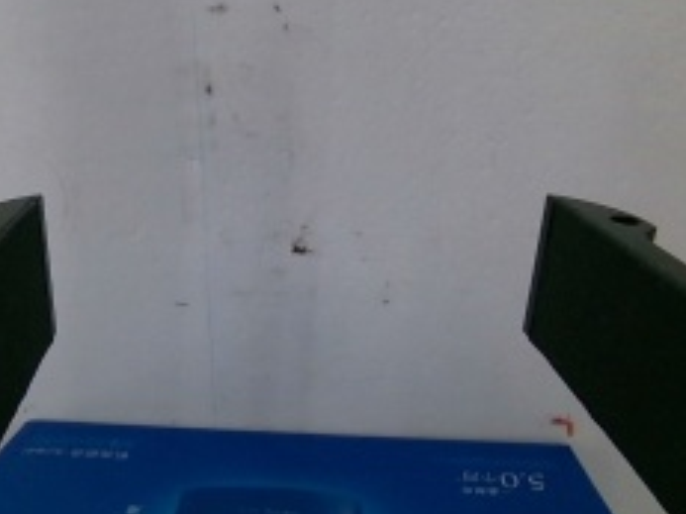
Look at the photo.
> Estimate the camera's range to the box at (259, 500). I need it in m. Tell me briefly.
About 0.246 m.
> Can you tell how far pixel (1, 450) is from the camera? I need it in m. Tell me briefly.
0.264 m from the camera.
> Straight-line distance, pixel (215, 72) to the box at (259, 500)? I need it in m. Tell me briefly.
Roughly 0.167 m.
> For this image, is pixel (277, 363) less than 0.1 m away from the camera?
Nope.
